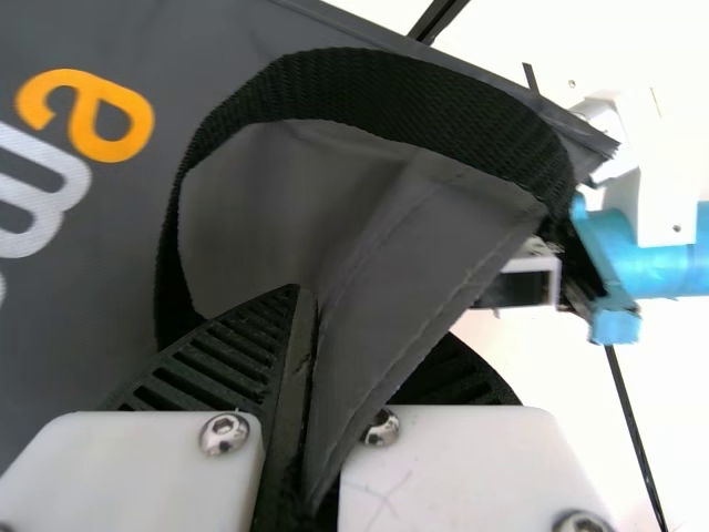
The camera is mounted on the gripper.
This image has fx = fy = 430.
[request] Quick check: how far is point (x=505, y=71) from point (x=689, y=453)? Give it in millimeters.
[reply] about 542 millimeters
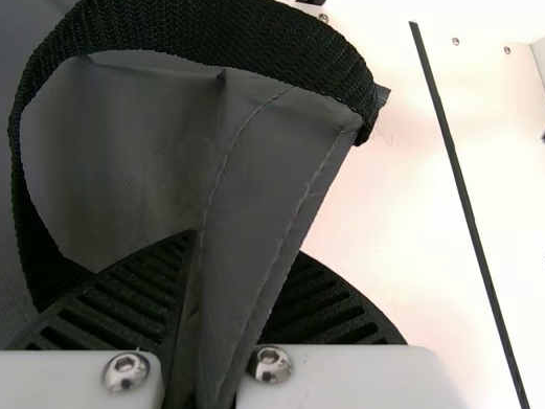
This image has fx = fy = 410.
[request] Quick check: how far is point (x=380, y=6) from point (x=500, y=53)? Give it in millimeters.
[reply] about 283 millimeters
